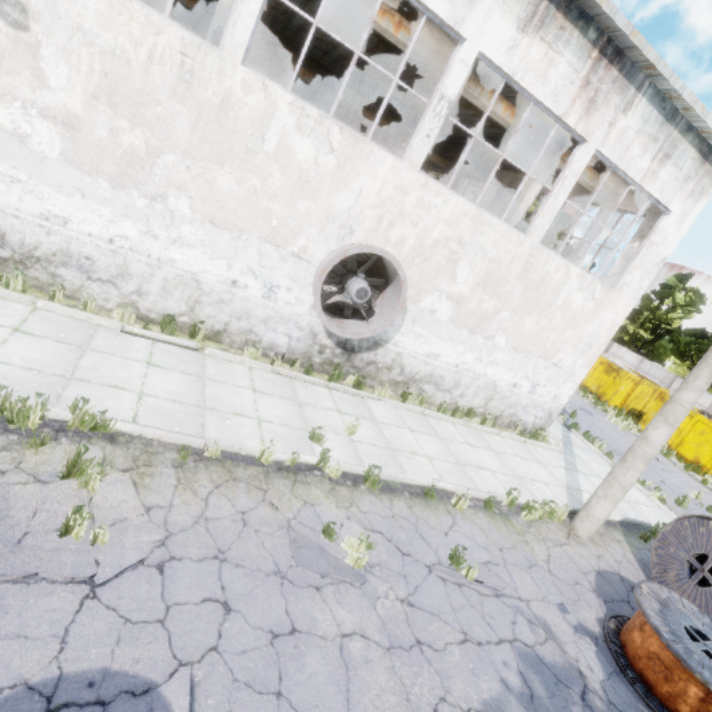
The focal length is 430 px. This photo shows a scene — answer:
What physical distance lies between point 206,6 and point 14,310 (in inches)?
729

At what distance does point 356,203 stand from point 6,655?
28.1 feet

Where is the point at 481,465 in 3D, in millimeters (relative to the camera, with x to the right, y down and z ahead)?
(3093, 2664, 10576)

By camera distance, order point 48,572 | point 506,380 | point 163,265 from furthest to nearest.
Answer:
point 506,380 > point 163,265 > point 48,572

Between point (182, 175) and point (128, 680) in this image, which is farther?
point (182, 175)

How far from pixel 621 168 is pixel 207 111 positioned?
10.2m

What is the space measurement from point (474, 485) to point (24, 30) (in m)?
11.5

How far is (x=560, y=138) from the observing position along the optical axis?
16.7m

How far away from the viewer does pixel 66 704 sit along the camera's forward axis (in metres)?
3.39

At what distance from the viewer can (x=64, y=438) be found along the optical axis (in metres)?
5.53

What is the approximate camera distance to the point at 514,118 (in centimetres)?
1234

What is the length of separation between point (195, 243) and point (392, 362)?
5.70 metres

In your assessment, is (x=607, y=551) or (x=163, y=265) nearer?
(x=163, y=265)

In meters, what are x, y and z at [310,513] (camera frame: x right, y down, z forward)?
(-0.66, 2.29, 6.39)

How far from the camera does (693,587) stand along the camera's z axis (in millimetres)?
8472

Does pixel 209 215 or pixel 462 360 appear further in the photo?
pixel 462 360

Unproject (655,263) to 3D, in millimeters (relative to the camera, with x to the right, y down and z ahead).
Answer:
(9148, -2836, 12771)

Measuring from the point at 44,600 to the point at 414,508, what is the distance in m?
5.40

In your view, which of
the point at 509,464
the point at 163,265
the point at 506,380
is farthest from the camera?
the point at 506,380

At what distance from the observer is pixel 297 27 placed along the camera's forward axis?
1960cm

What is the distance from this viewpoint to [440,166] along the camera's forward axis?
2496cm

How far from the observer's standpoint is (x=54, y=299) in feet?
26.9

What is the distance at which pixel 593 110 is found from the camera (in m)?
9.86
